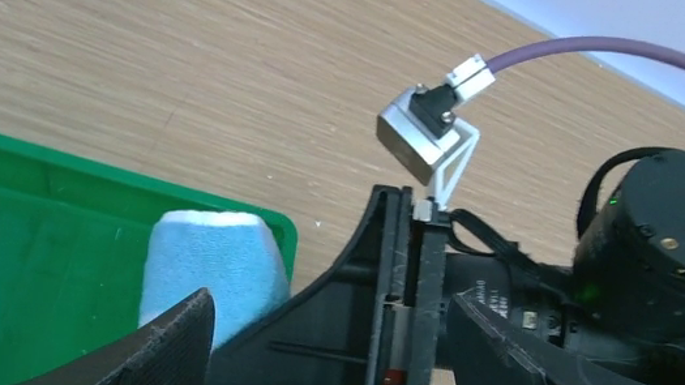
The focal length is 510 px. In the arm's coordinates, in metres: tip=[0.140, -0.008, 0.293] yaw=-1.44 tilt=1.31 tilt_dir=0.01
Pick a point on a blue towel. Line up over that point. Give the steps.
Blue towel: pixel (222, 252)
Where the gripper would land: (253, 361)
Error right in the picture ~ -0.019 m
Error up in the picture ~ 0.047 m
Picture right, in the arm's axes = (cos(yaw), sin(yaw)) = (cos(-1.44), sin(-1.44)) = (0.130, -0.991)
Picture up, in the arm's axes = (-sin(yaw), cos(yaw)) = (0.991, 0.130)
Move = error right * picture right + error up * picture up = -0.019 * (0.130, -0.991) + 0.047 * (0.991, 0.130) = (0.044, 0.025) m
Goal = tip + move = (0.140, -0.008) + (0.044, 0.025) = (0.184, 0.017) m
Distance to move = sqrt(0.044**2 + 0.025**2) = 0.051 m
Already lined up (within 0.02 m)? 0.051 >= 0.02, so no
